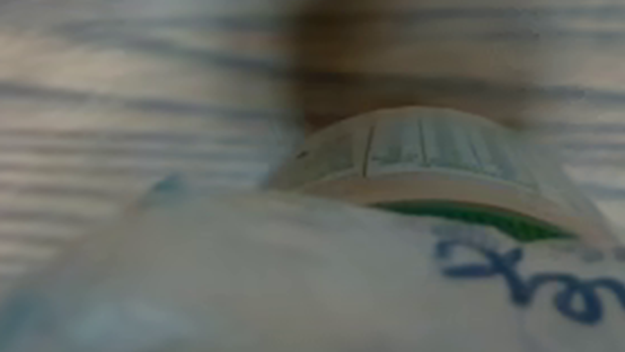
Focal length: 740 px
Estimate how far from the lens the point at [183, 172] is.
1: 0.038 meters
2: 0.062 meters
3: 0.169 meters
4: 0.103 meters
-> 3
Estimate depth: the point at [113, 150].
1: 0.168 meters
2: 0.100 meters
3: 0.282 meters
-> 1
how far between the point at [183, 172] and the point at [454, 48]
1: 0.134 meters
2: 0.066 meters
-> 2
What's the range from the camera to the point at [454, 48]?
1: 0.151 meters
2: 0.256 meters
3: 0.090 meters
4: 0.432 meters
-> 1
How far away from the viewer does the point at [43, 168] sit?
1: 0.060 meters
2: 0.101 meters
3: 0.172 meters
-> 3
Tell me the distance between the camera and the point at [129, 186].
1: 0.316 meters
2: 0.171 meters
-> 2
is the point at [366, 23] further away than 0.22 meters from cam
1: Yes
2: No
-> 2
